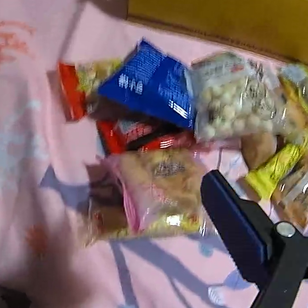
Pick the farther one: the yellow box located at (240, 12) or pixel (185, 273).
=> yellow box located at (240, 12)
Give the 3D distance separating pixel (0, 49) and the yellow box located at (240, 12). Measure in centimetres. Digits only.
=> 29.0
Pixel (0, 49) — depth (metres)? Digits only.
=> 0.257
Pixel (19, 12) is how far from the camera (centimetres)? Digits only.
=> 29.8
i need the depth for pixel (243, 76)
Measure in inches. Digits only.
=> 9.7
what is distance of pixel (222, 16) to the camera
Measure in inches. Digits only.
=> 11.7
